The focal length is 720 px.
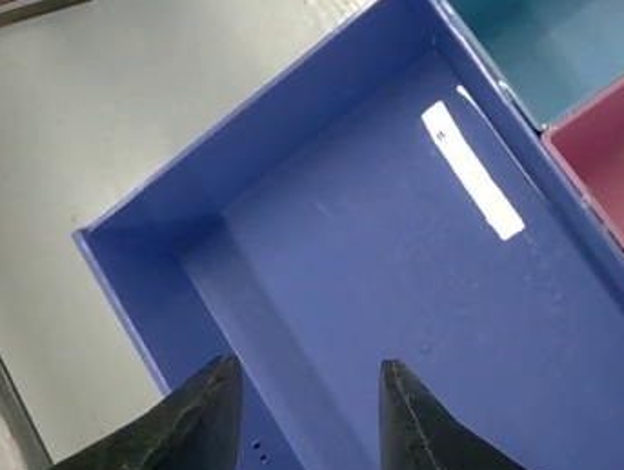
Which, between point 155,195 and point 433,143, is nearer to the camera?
point 155,195

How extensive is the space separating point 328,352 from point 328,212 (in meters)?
0.06

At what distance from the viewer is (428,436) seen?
0.10 metres

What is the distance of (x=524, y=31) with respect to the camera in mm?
313

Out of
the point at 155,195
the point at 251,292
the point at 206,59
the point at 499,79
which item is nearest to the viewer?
the point at 499,79

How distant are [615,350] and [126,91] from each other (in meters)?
0.27

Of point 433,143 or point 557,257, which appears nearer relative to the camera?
point 557,257

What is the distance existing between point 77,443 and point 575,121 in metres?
0.28

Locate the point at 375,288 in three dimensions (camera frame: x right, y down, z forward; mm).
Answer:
(29, 24, 322)

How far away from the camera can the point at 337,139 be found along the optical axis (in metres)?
0.33

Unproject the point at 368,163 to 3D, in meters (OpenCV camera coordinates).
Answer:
(0.026, -0.032, 0.329)

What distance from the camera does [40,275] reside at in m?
0.38

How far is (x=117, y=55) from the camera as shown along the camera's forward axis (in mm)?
380

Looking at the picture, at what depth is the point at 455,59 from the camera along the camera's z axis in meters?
0.29

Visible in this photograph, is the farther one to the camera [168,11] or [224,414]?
[168,11]

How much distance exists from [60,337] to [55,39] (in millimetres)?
160

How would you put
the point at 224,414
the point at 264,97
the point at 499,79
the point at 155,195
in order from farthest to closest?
the point at 155,195, the point at 264,97, the point at 499,79, the point at 224,414

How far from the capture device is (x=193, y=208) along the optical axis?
32.6cm

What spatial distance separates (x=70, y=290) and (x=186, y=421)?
0.29m

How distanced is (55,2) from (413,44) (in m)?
0.20

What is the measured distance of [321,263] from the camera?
33.1 centimetres

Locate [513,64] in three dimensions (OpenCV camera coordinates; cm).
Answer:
(8.8, -7.4, 31.3)

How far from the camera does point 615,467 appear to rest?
282 millimetres
